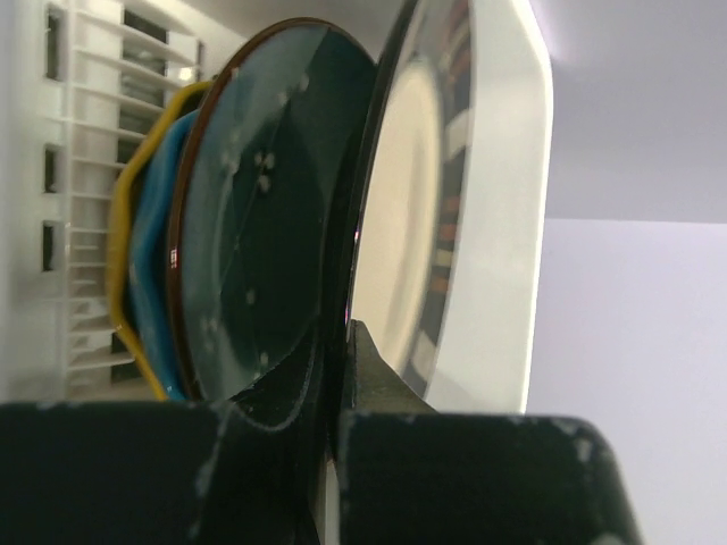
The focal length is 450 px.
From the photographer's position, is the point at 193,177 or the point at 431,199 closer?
the point at 193,177

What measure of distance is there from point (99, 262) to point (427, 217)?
165mm

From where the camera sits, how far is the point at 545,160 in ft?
1.06

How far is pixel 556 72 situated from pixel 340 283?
0.960ft

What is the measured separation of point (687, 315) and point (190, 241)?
81.0cm

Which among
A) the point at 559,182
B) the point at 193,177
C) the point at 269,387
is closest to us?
the point at 269,387

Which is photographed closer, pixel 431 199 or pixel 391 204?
pixel 391 204

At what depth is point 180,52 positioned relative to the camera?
0.23 meters

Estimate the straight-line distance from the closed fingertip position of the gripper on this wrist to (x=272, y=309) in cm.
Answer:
5.8

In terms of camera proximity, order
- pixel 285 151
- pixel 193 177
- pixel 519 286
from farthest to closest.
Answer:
1. pixel 519 286
2. pixel 285 151
3. pixel 193 177

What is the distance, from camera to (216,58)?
24.6 cm

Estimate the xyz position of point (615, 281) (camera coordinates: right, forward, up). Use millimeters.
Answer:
(432, 754, -10)

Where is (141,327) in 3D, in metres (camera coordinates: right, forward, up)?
(-0.082, 0.164, -0.019)

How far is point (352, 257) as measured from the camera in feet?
0.37

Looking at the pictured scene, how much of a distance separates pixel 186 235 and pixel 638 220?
0.80 m

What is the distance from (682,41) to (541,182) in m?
0.11

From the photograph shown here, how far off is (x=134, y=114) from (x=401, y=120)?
125 millimetres

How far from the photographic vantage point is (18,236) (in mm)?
170

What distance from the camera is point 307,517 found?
0.228 ft

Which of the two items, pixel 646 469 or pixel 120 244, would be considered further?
pixel 646 469

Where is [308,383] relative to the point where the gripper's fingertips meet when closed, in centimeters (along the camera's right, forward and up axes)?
(-0.5, -6.0, -0.4)

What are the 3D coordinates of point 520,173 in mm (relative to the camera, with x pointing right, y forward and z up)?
(118, 330, 76)

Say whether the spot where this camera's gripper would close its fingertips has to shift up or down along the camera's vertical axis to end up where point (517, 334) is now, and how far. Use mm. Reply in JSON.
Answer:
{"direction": "down", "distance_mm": 27}

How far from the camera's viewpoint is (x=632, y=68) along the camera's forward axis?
0.29 m

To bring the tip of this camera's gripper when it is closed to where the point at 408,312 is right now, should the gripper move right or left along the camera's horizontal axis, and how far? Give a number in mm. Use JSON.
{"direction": "right", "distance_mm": 32}

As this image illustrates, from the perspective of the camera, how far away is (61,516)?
1.14 inches

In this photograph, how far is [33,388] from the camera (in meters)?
0.18
